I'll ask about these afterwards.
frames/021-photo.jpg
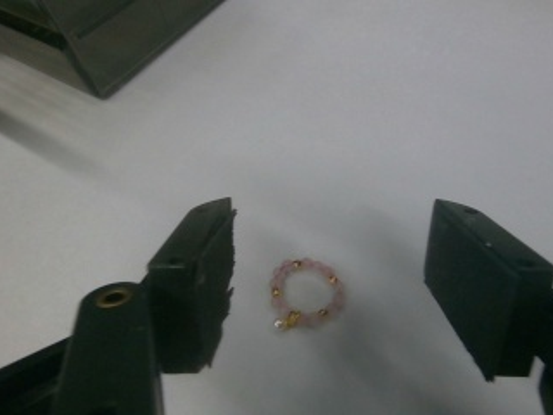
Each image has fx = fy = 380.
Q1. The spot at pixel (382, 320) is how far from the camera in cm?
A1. Roughly 13.3 cm

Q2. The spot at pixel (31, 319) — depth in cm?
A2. Roughly 14.8 cm

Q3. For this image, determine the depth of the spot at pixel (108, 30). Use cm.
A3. Roughly 19.5 cm

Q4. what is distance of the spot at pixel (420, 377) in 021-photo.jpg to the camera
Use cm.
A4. Roughly 12.2 cm

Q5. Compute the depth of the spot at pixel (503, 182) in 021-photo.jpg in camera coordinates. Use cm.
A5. Roughly 15.9 cm

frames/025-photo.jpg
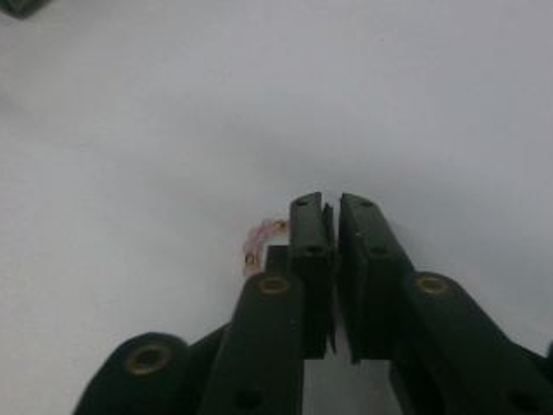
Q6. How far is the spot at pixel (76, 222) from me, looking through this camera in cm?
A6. Roughly 12.1 cm

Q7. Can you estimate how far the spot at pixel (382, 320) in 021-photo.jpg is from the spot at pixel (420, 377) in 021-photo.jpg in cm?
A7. Roughly 2.2 cm

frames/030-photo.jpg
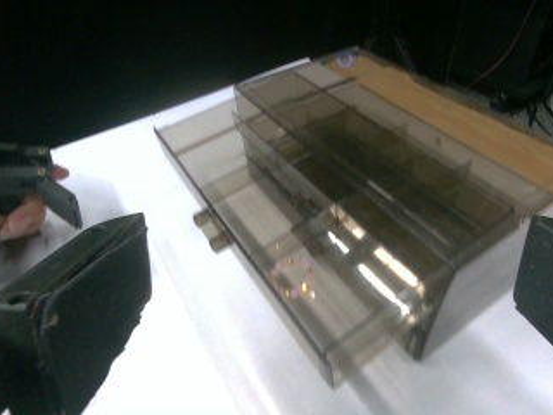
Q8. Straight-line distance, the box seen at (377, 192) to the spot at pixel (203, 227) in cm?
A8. Roughly 11.0 cm

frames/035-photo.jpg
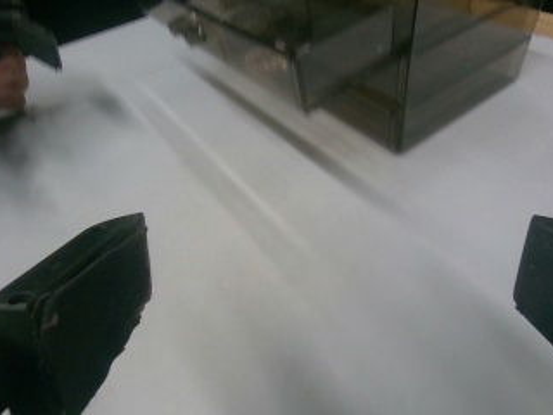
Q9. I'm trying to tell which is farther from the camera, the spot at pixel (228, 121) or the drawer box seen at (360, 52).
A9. The spot at pixel (228, 121)

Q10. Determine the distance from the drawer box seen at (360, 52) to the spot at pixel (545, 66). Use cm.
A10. Roughly 21.4 cm

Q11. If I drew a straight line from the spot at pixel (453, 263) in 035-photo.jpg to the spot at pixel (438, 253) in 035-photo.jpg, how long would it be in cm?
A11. Roughly 0.9 cm

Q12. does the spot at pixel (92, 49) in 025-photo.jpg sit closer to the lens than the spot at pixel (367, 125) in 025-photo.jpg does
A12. No

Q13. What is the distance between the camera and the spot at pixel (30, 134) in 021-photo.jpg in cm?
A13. Roughly 20.5 cm

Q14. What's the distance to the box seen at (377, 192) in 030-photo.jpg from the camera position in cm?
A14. Roughly 21.5 cm

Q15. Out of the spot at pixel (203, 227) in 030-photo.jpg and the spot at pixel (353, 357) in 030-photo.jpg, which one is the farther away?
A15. The spot at pixel (203, 227) in 030-photo.jpg

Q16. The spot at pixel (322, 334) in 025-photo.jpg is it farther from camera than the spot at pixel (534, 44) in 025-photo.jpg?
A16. No

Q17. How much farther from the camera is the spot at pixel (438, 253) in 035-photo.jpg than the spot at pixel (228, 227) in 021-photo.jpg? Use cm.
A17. 10.4 cm

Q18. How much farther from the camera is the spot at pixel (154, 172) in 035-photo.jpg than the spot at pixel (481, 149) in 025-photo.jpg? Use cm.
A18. 15.2 cm

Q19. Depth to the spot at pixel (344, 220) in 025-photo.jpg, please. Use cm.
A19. Roughly 9.1 cm

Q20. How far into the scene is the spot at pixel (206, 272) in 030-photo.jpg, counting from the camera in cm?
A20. Roughly 31.4 cm

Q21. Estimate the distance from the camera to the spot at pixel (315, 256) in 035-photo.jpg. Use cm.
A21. Roughly 20.7 cm

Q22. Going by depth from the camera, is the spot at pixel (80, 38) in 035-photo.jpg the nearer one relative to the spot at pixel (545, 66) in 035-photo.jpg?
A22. No

